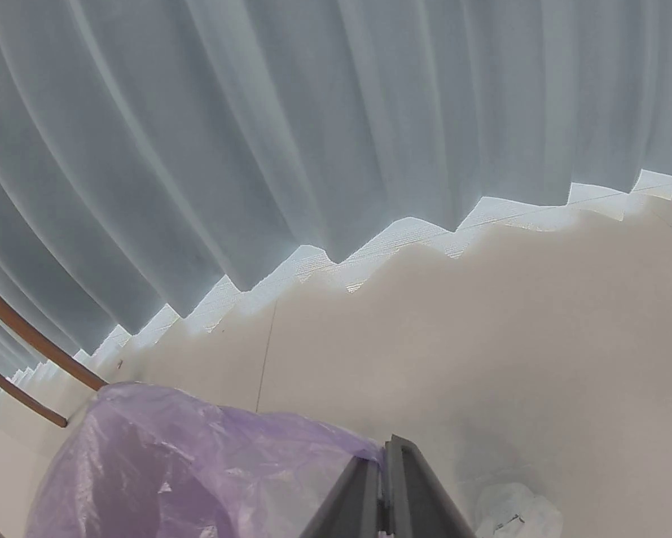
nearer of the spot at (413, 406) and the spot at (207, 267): spot at (413, 406)
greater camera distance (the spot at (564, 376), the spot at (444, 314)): spot at (444, 314)
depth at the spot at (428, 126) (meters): 0.420
